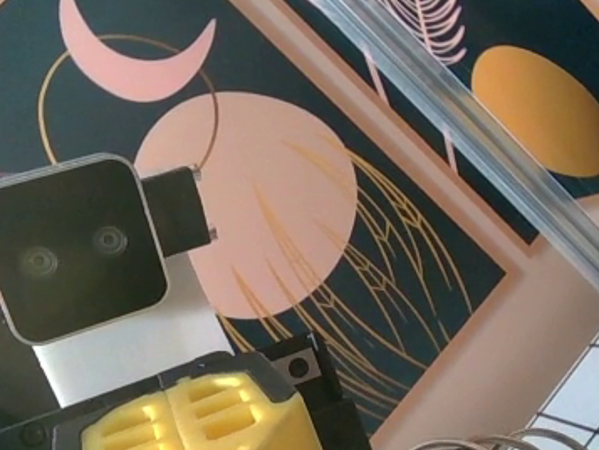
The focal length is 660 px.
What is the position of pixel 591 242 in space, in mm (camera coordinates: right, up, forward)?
(352, -22, 797)

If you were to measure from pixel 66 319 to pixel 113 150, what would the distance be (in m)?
0.58

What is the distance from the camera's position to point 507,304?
79.0 cm

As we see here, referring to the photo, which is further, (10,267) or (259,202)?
(259,202)

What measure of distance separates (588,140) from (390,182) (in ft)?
0.70

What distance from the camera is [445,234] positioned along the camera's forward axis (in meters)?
0.79

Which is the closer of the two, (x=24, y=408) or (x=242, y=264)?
(x=24, y=408)

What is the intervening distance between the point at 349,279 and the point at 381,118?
0.19m

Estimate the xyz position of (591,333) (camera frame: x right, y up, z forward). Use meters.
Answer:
(0.363, -0.134, 0.809)

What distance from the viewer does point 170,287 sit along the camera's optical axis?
183 millimetres

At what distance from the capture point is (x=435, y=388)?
2.501ft

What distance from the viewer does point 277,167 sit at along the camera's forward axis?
29.70 inches

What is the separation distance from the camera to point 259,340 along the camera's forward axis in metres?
0.73

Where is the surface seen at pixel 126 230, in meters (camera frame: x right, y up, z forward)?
(-0.045, -0.002, 0.172)

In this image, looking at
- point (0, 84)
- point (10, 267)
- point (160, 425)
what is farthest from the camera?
point (0, 84)

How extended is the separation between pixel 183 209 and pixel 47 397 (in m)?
0.10

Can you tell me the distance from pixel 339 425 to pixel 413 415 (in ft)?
1.99

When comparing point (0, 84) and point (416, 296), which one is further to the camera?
point (416, 296)

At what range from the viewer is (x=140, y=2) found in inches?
29.17

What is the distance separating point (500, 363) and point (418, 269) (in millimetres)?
153

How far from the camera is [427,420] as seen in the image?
2.479ft

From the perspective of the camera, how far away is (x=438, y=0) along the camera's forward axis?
689 mm

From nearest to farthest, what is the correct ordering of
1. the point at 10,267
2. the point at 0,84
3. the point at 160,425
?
the point at 160,425 → the point at 10,267 → the point at 0,84
